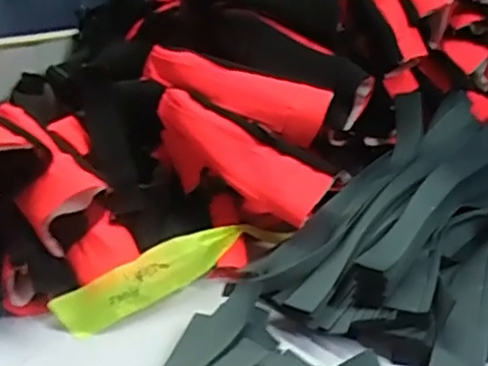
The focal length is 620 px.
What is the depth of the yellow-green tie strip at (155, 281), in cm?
70.9
